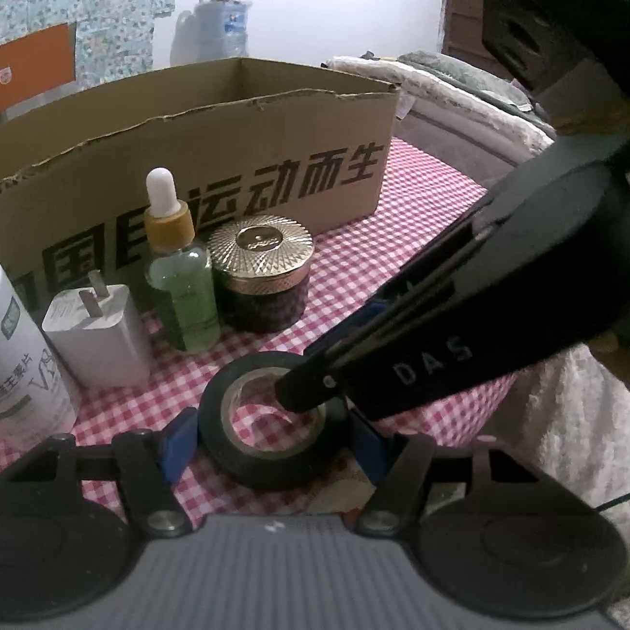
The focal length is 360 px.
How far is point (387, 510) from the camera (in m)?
0.062
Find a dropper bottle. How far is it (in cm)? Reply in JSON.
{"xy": [180, 271], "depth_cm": 15.5}
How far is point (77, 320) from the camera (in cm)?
14.7
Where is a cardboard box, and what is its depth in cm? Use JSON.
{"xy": [222, 141], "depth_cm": 16.7}
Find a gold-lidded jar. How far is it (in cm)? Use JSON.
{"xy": [263, 273], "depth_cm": 17.4}
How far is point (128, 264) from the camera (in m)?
0.182
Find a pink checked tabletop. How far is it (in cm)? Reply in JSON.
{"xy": [390, 232], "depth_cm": 27.3}
